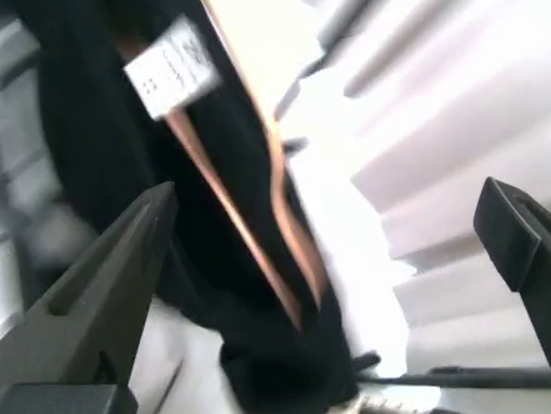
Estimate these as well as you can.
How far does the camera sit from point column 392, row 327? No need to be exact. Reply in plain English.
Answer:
That's 120 cm.
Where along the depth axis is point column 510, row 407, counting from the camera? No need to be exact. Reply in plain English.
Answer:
Roughly 89 cm from the viewpoint.
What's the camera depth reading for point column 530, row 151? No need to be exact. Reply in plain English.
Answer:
I'd say 80 cm.
